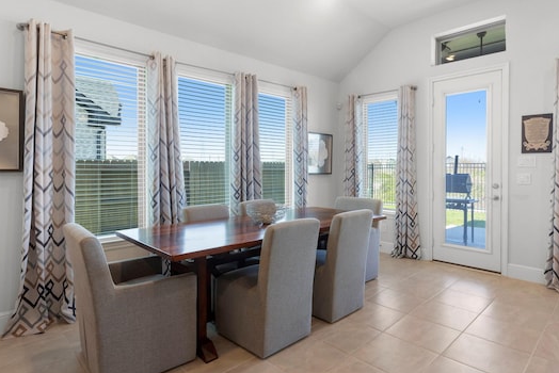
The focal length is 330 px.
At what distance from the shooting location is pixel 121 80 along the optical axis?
3.28 meters

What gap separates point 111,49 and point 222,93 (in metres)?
1.24

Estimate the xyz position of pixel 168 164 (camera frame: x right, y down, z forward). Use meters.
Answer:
(-1.11, -0.22, 3.37)

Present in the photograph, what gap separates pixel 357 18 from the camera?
4.21 meters

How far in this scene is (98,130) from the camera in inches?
125

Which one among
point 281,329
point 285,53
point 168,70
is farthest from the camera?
point 285,53

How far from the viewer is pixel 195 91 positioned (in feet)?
12.5

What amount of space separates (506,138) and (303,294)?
3086 mm

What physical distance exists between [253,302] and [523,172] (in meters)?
3.36

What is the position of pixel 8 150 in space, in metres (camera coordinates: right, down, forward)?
(-2.08, -0.28, 2.65)

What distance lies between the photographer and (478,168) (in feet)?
13.0

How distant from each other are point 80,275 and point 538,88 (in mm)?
4487

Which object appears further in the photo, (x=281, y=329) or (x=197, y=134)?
(x=197, y=134)

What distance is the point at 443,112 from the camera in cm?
421

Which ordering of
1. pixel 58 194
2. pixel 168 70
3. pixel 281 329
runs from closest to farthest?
pixel 281 329
pixel 58 194
pixel 168 70

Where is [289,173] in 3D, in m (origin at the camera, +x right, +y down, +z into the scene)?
(0.16, -0.20, 4.84)

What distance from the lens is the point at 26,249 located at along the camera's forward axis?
2.67 m

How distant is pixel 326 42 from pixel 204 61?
67.6 inches

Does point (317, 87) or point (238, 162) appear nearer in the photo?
point (238, 162)

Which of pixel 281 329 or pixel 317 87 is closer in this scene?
pixel 281 329

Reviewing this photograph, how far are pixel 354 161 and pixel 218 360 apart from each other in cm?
357

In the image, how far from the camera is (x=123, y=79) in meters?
3.29

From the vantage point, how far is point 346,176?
511 centimetres
